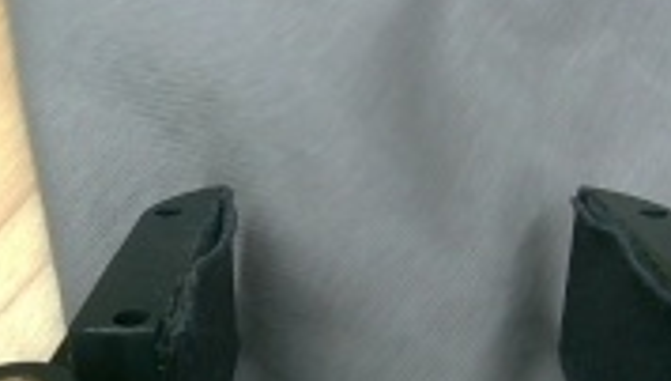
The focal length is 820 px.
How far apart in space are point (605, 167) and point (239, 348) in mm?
59

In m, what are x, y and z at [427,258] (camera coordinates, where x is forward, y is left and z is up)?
(0.109, -0.012, -0.009)

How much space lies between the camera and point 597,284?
9.4 cm

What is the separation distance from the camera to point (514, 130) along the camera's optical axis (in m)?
0.12

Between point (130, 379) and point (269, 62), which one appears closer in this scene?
point (130, 379)

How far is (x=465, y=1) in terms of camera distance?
5.10 inches

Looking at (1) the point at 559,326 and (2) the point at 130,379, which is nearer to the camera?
(2) the point at 130,379

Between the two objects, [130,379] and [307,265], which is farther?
[307,265]

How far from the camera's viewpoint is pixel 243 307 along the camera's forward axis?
105mm

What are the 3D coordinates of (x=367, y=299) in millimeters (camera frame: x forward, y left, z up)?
(106, -4, -14)

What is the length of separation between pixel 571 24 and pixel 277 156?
5.1 cm

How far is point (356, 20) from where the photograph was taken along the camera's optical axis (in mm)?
128

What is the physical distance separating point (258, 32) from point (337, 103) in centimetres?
1.7

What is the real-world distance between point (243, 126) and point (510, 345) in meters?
0.05

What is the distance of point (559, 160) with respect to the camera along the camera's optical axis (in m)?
0.12

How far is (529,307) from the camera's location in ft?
0.35

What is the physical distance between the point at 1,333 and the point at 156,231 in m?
0.04

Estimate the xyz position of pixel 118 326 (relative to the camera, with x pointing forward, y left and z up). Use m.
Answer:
(0.073, 0.020, -0.012)

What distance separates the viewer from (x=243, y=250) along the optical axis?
10.9cm

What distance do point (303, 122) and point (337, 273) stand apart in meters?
0.02

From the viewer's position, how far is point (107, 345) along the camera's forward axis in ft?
0.24
